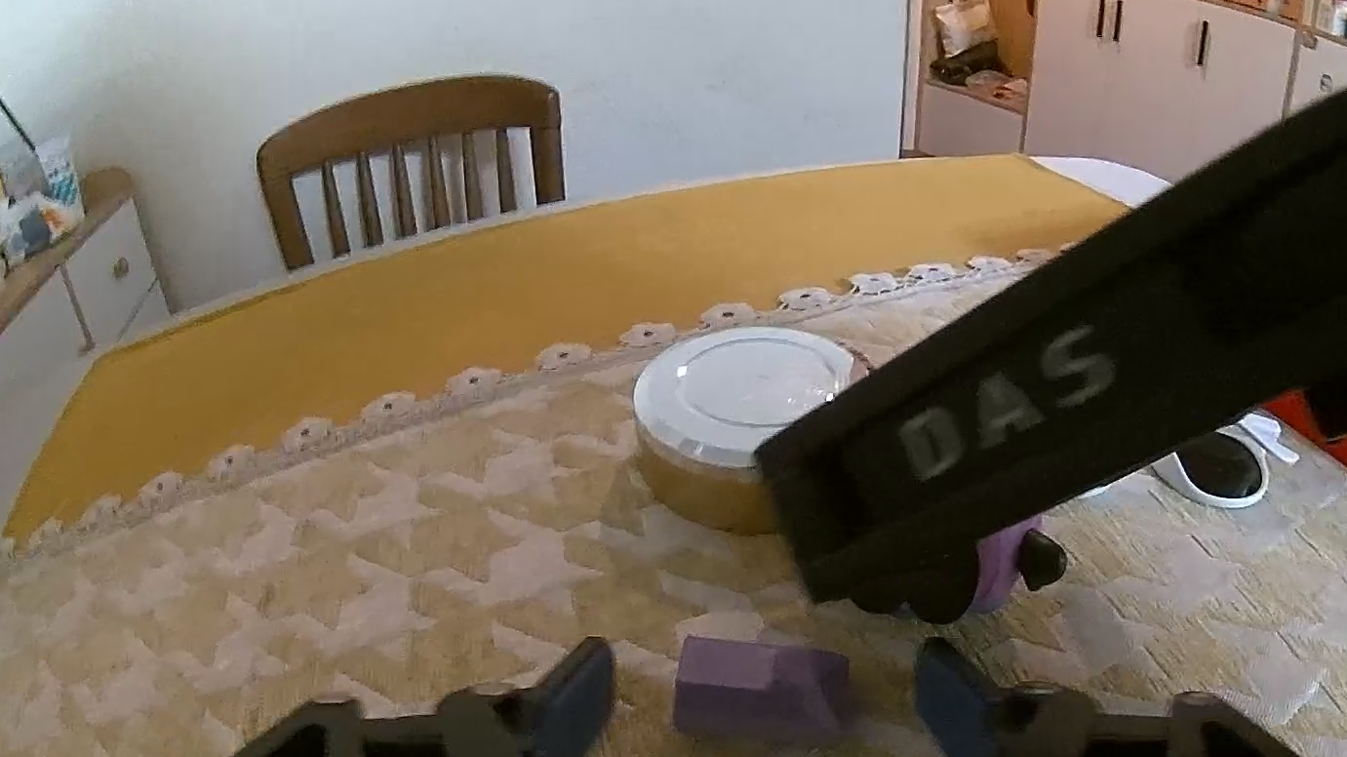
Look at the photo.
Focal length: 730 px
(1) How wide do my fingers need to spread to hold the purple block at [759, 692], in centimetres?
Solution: 2.1 cm
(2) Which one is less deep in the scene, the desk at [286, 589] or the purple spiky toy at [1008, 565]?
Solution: the purple spiky toy
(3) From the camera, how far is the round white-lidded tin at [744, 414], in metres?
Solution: 0.203 m
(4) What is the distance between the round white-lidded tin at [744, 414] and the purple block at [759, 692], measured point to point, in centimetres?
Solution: 8.5 cm
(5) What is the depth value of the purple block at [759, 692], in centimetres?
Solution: 14.4 cm
